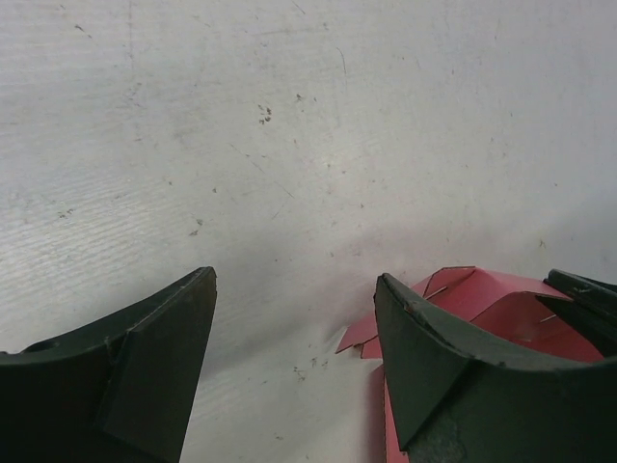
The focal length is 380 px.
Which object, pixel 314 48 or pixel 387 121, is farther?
pixel 387 121

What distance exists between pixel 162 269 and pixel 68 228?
0.151 feet

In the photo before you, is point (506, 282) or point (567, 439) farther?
point (506, 282)

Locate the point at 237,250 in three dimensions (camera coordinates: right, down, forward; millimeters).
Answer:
(-38, 8, 209)

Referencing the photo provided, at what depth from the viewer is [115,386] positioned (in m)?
0.074

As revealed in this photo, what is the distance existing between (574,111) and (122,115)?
0.406 metres

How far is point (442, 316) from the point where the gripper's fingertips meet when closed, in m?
0.066

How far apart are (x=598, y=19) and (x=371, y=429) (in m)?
0.483

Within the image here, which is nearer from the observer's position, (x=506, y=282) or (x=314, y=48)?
(x=506, y=282)

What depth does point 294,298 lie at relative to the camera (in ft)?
0.724

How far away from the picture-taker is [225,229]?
0.678ft

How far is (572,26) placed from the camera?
0.385 metres

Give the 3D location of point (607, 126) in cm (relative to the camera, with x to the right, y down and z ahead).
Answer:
(32.0, -11.6, 39.7)

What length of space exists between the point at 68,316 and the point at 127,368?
117 millimetres

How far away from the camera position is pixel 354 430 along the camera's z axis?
0.229 m

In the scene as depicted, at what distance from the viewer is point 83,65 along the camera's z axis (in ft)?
0.602

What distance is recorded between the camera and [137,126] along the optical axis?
192mm

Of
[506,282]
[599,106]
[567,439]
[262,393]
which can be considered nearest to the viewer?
[567,439]

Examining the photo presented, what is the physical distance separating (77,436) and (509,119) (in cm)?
36.4

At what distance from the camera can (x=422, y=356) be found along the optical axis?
0.086 metres

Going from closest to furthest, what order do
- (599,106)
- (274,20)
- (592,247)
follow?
(274,20)
(592,247)
(599,106)

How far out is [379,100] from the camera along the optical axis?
26.3 cm

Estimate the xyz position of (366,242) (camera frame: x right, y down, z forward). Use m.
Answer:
(0.039, 0.004, 0.247)

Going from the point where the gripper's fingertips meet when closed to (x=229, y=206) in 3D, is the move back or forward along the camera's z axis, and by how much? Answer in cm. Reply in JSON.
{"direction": "forward", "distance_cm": 6.0}

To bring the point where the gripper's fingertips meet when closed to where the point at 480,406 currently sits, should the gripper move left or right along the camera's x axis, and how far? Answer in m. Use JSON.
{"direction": "right", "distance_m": 0.032}

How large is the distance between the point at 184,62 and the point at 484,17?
0.875 ft

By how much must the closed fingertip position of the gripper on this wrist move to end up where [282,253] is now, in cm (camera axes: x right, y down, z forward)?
(-0.9, -0.7, 7.1)
